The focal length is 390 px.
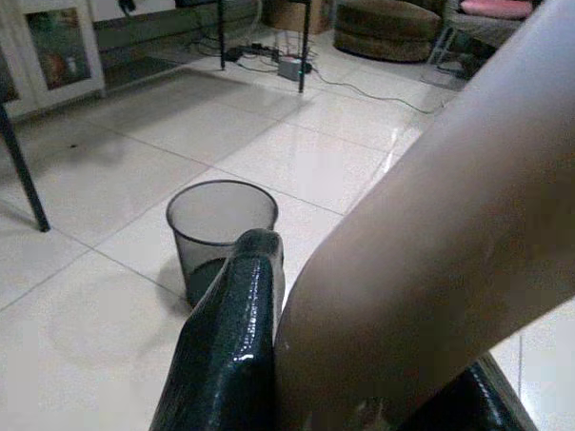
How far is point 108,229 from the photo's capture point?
3.513 ft

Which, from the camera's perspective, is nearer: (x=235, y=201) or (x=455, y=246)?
(x=455, y=246)

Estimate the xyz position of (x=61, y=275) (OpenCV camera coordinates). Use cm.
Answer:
(-54.8, 14.6, 93.0)

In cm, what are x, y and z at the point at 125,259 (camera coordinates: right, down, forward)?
(-41.6, 11.3, 98.6)

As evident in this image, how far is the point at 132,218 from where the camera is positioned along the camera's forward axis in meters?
1.12

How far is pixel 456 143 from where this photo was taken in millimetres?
70

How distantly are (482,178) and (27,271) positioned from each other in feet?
3.61

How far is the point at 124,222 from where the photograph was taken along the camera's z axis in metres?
1.10

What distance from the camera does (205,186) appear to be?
84.8cm

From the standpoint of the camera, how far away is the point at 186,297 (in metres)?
0.90

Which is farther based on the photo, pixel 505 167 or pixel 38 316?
pixel 38 316

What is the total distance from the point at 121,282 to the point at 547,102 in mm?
986

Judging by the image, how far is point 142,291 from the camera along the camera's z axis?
2.973ft

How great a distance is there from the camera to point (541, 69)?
63mm

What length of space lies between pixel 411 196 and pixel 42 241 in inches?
45.78

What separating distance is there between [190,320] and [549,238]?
2.47 inches
